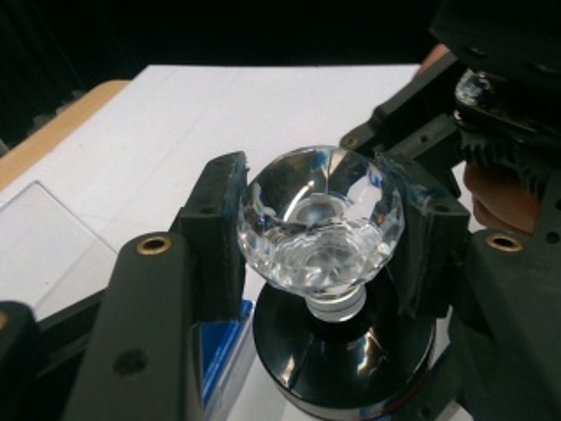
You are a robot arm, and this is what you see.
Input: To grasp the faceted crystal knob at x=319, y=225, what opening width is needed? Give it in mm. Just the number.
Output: 35
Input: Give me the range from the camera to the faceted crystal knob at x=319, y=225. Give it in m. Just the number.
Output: 0.09
